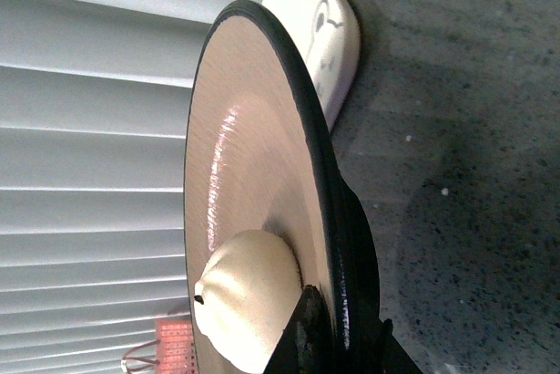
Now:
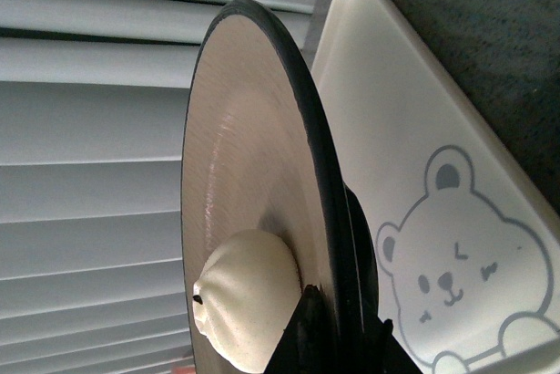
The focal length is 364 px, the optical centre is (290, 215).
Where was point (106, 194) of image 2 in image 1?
[115, 110]
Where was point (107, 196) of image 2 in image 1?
[117, 112]
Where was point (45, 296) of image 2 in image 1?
[53, 213]
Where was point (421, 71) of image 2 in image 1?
out of view
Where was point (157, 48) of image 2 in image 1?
out of view
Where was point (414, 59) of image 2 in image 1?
out of view
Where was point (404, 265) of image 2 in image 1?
hidden
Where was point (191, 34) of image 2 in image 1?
out of view
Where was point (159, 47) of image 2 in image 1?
out of view
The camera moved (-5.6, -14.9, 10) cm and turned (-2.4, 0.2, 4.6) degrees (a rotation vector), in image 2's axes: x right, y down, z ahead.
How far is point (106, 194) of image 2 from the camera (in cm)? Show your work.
Match in image 1: (115, 110)
Lens distortion: small
Corrected for the turn = (115, 110) rotated by (2.4, -0.2, -4.6) degrees = (103, 108)
Disparity in y = 108 - 194 = -86 px
Pixels from centre = 108 - 215 = -107 px
Depth = (focal length * move down - pixels from centre * move ahead) / disparity = (364 * (-14.9) - (-107) * 10) / (-86) = (-5423.6 - (-1070)) / (-86) = -4353.6 / (-86) = 50.6 cm
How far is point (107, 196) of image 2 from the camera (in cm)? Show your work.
Match in image 1: (117, 112)
Lens distortion: small
Corrected for the turn = (117, 112) rotated by (2.4, -0.2, -4.6) degrees = (105, 110)
Disparity in y = 110 - 196 = -86 px
Pixels from centre = 110 - 215 = -105 px
Depth = (focal length * move down - pixels from centre * move ahead) / disparity = (364 * (-14.9) - (-105) * 10) / (-86) = (-5423.6 - (-1050)) / (-86) = -4373.6 / (-86) = 50.9 cm
